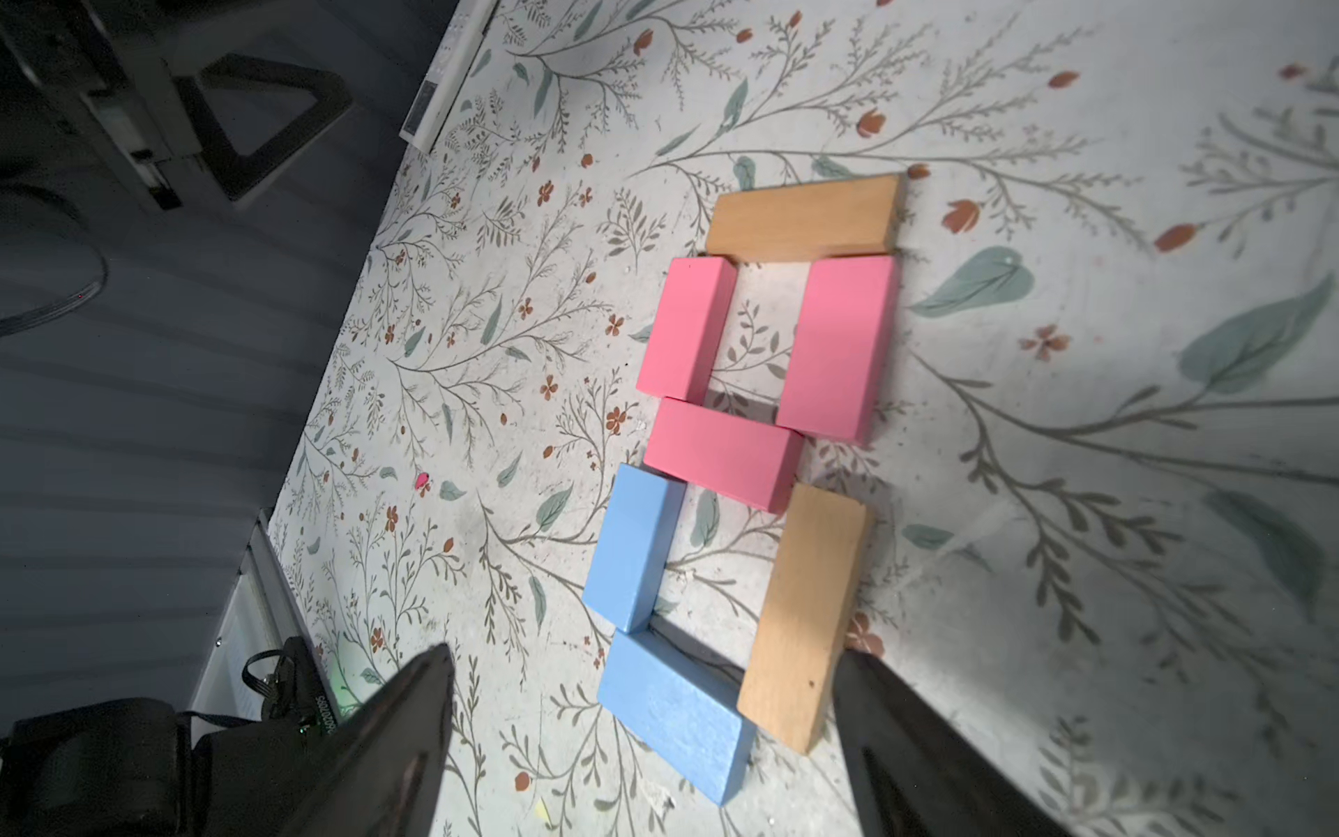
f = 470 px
The displacement taking the plain tan wooden brick at (816,570) to the pink crossbar at (844,333), expressed in the camera's left/right, up/down and forward/back, is 0.01 m to the right, 0.07 m up and 0.01 m forward.
Considering only the image's vertical axis, the way the blue block at (662,692) lies from the pink crossbar is down.
